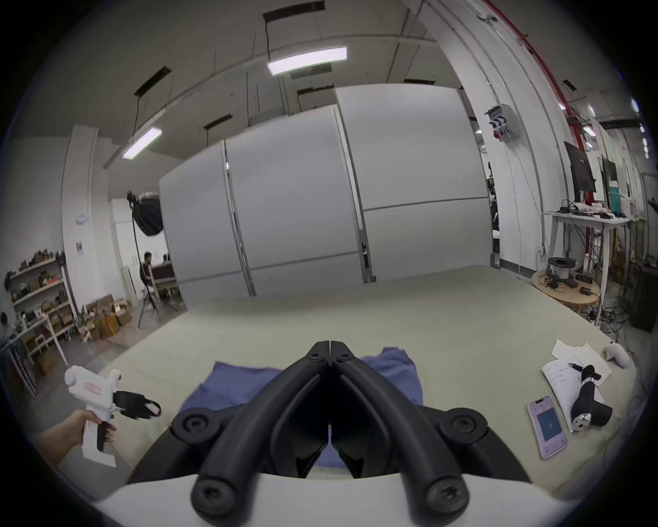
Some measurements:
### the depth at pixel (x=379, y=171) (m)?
roughly 1.33 m

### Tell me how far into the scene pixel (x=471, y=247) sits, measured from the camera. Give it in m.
roughly 1.39 m

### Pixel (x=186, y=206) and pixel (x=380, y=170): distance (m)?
roughly 1.79 m

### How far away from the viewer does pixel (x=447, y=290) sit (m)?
roughly 0.80 m

